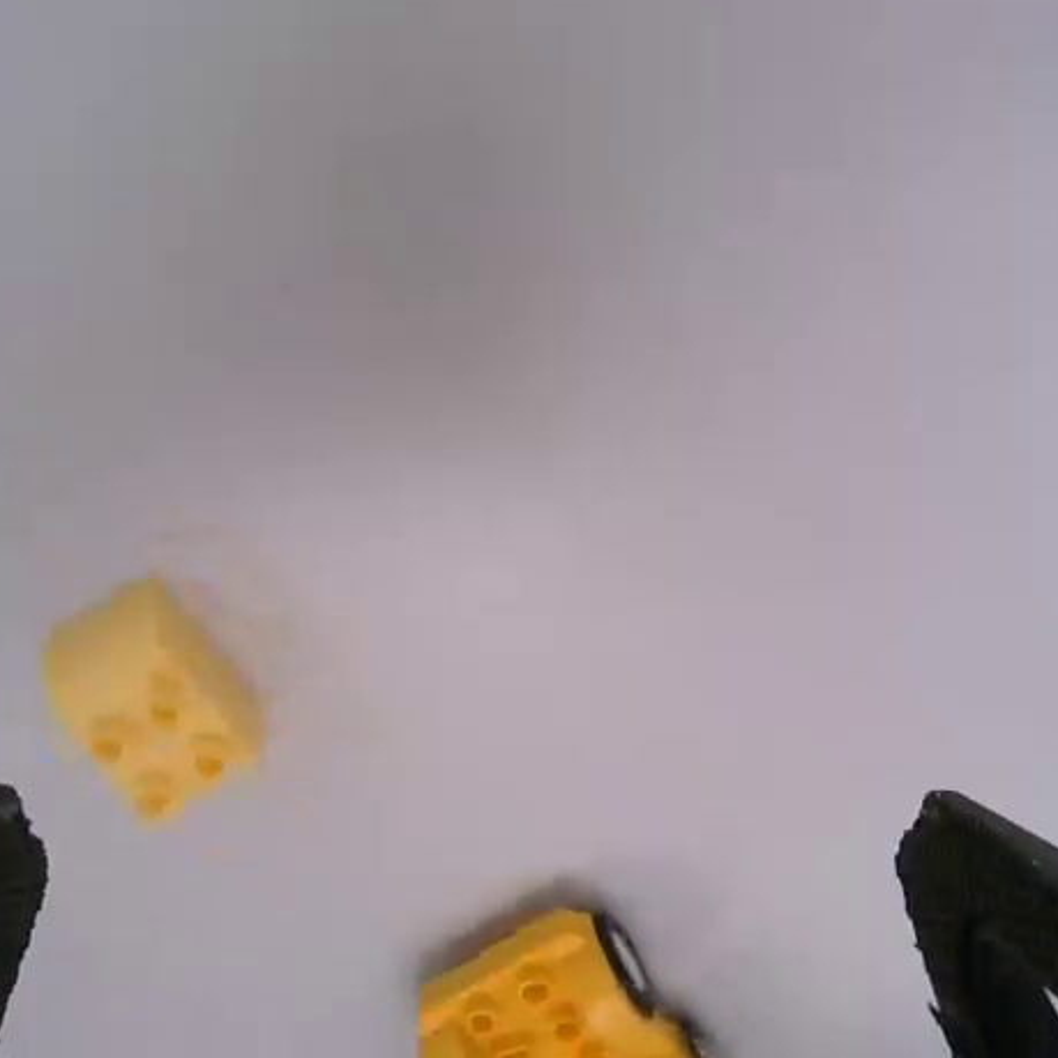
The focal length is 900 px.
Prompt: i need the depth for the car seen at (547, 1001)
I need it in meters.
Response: Looks like 0.23m.

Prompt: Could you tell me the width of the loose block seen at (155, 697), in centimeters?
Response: About 4cm.

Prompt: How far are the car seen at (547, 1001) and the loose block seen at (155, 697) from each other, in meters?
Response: About 0.13m.

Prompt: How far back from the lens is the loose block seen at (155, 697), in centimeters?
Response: About 20cm.

